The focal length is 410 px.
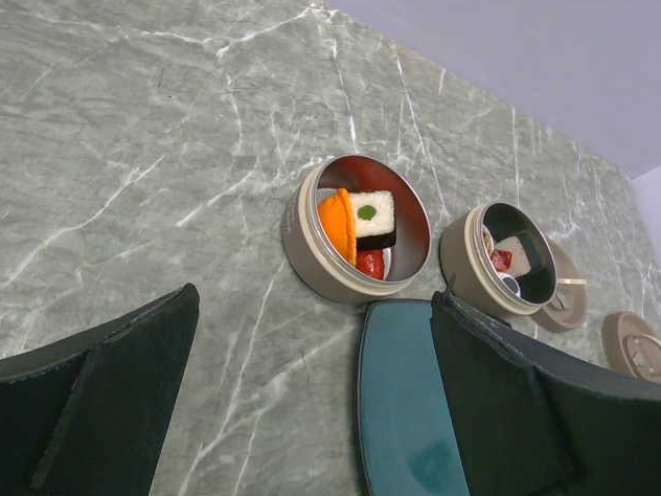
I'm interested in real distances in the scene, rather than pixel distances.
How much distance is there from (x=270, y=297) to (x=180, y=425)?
0.336 feet

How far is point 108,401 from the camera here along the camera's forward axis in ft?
0.303

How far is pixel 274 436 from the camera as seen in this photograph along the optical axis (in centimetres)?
26.4

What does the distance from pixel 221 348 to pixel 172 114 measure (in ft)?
0.609

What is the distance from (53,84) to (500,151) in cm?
51.7

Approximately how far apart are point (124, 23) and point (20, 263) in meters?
0.216

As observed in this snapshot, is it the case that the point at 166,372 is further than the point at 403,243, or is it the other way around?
the point at 403,243

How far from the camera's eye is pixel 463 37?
0.546 metres

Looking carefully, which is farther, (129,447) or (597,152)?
(597,152)

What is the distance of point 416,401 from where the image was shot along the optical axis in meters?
0.314

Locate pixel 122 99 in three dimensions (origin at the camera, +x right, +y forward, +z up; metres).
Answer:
(-0.155, 0.302, 0.110)

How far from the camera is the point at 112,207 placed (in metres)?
0.268

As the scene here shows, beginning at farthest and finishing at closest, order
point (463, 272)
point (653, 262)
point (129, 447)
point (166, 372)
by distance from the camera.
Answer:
point (653, 262) > point (463, 272) > point (166, 372) > point (129, 447)

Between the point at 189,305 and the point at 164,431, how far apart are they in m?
0.041

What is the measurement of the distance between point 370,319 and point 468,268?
0.119 m

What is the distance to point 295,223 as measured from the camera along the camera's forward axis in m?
0.299

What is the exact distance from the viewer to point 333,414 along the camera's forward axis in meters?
0.291

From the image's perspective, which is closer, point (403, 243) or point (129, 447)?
point (129, 447)

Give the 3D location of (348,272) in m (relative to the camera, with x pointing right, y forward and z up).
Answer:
(0.013, 0.287, -0.017)

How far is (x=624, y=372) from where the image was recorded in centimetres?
49.1

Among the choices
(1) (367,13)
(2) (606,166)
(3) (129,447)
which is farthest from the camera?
(2) (606,166)

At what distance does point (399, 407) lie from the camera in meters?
0.301

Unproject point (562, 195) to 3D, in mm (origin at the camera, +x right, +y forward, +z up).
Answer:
(350, 614, 80)
